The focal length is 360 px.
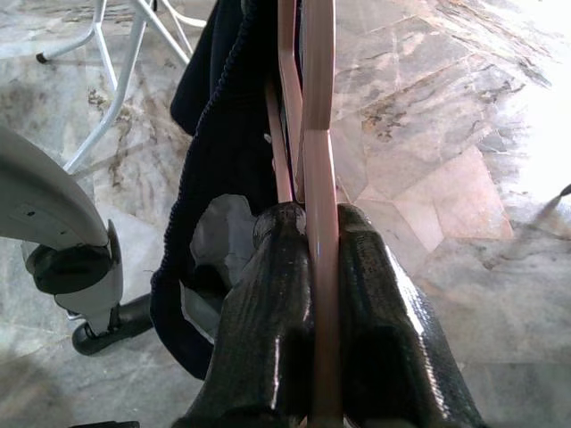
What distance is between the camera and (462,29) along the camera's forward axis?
1.480 m

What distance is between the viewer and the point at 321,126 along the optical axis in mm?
76

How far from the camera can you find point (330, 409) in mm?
61

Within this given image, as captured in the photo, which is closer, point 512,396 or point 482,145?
point 512,396

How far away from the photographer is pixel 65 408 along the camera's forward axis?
0.640 m

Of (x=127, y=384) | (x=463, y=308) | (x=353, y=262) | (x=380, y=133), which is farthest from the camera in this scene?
(x=380, y=133)

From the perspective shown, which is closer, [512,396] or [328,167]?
[328,167]

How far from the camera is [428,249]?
0.894 meters

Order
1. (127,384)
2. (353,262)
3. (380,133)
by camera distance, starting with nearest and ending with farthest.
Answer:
(353,262), (127,384), (380,133)

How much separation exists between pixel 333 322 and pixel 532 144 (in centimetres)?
135.0

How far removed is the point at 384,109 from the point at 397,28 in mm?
496

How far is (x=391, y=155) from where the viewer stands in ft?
3.434

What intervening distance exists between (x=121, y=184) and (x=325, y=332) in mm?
941

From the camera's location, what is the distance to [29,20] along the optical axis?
4.111 ft

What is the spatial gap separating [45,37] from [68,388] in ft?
3.706

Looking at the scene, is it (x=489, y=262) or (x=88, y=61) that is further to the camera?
(x=88, y=61)

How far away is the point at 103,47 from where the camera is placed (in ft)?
3.429

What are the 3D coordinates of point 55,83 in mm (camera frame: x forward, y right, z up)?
(1089, -695, 381)

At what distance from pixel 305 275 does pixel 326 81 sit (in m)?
0.038

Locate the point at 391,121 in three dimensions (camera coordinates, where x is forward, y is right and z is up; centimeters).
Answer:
(112.4, 32.8, 27.2)

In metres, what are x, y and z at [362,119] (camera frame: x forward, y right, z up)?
(1.114, 0.237, 0.275)

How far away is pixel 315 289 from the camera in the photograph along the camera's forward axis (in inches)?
2.56

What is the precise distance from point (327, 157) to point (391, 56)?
140.6cm
